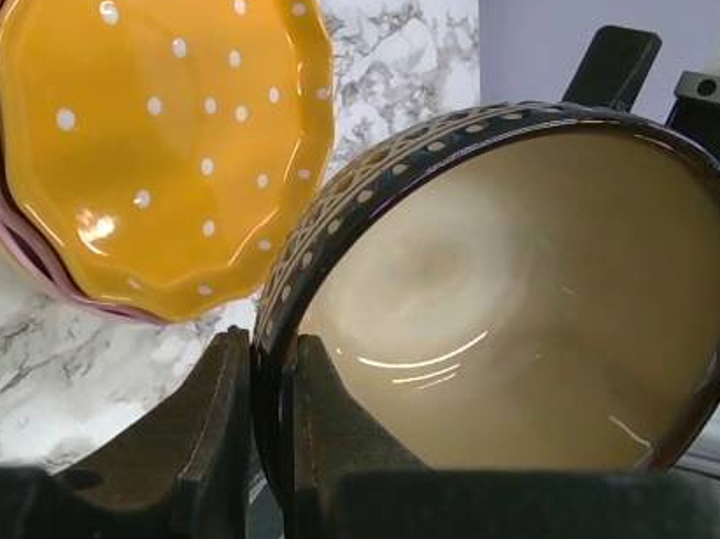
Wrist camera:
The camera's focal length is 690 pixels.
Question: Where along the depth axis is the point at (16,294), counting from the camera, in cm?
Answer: The depth is 29.8 centimeters.

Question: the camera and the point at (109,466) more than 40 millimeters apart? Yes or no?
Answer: Yes

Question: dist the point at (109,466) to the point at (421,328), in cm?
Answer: They're about 12.2 centimeters apart.

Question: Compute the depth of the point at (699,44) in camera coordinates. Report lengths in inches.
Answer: 28.2 inches from the camera.

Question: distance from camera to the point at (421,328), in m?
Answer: About 0.188 meters from the camera.

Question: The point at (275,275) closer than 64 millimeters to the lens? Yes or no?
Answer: No

